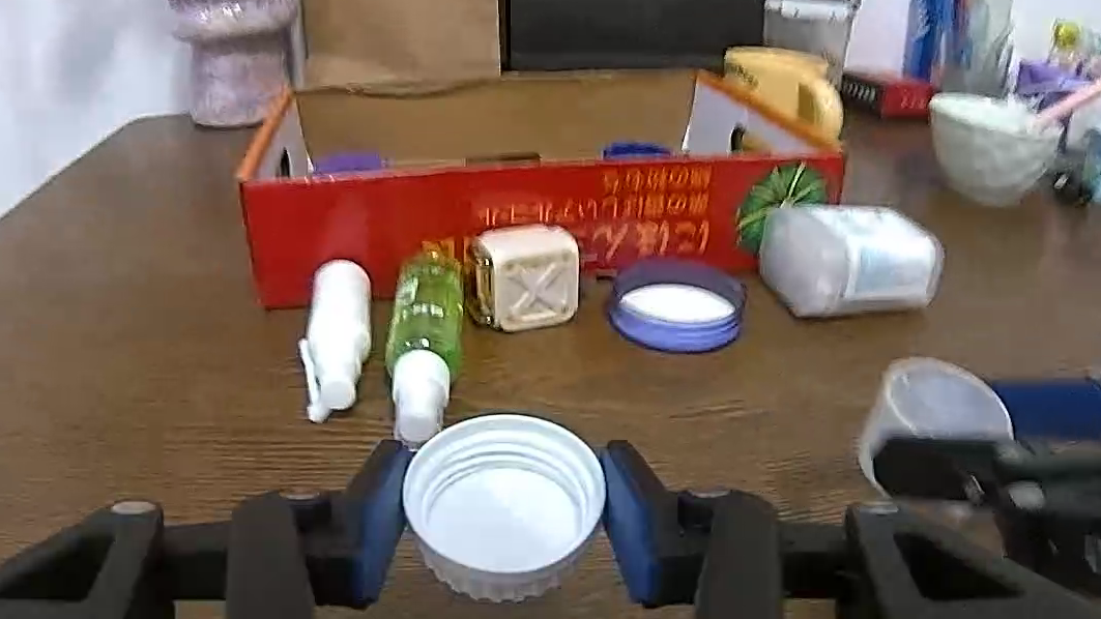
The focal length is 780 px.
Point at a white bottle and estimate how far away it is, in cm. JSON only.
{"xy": [336, 343], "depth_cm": 31.2}
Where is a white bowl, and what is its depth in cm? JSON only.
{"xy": [991, 155], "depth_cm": 50.0}
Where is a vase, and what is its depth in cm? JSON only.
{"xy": [232, 1], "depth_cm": 66.7}
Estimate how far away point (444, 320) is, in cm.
32.2
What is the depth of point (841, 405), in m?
0.304
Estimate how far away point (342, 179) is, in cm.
35.9
